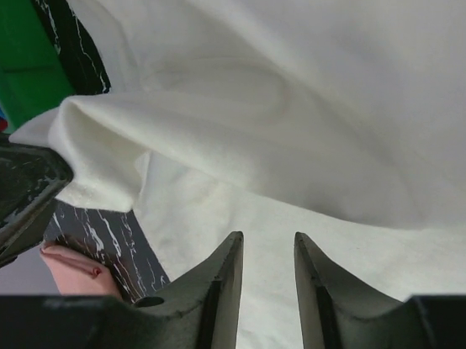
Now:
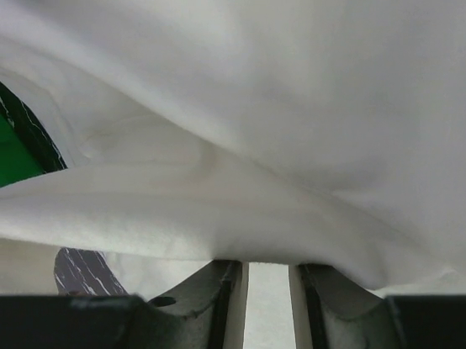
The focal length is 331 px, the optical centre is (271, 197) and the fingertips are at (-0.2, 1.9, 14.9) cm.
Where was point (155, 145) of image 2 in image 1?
[229, 86]
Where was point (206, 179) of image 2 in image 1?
[278, 121]
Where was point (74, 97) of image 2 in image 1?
[151, 30]
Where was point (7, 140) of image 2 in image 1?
[51, 64]
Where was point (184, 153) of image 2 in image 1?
[261, 95]
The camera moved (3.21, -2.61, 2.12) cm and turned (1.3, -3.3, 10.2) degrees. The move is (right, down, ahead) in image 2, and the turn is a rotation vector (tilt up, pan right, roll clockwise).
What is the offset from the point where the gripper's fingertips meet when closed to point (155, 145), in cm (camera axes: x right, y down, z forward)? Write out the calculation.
Match in image 1: (229, 86)
Lens distortion: small
Without the rotation = (229, 86) rotated by (-1.3, 3.3, -10.2) degrees = (230, 102)
Disparity in x = 230 - 155 = 75 px
Pixels from centre = 230 - 271 = -41 px
Depth = (focal length · move right - pixels from centre · move ahead) / disparity = (331 · 3.21 - (-41) · 2.12) / 75 = (1062.51 - (-86.92)) / 75 = 1149.43 / 75 = 15.3 cm
Right of the camera = (x - centre x) · depth / focal length = (155 - 271) · 15.3 / 331 = -5.4 cm
Down from the camera = (y - centre y) · depth / focal length = (145 - 197) · 15.3 / 331 = -2.4 cm
From the fingertips = (right, down, depth) - fingertips = (-5.4, -2.4, 15.3) - (-0.2, 1.9, 14.9) = (-5.2, -4.3, 0.4) cm
Between the fingers? no
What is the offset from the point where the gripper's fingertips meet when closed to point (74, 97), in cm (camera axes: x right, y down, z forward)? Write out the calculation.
Match in image 1: (151, 30)
Lens distortion: small
Without the rotation = (151, 30) rotated by (-1.3, 3.3, -10.2) degrees = (147, 64)
Disparity in x = 147 - 74 = 73 px
Pixels from centre = 147 - 271 = -124 px
Depth = (focal length · move right - pixels from centre · move ahead) / disparity = (331 · 3.21 - (-124) · 2.12) / 73 = (1062.51 - (-262.88)) / 73 = 1325.39 / 73 = 18.2 cm
Right of the camera ≈ -11.1 cm
Down from the camera ≈ -5.6 cm
From the fingertips = (right, down, depth) - fingertips = (-11.1, -5.6, 18.2) - (-0.2, 1.9, 14.9) = (-10.9, -7.5, 3.3) cm
Between the fingers? no
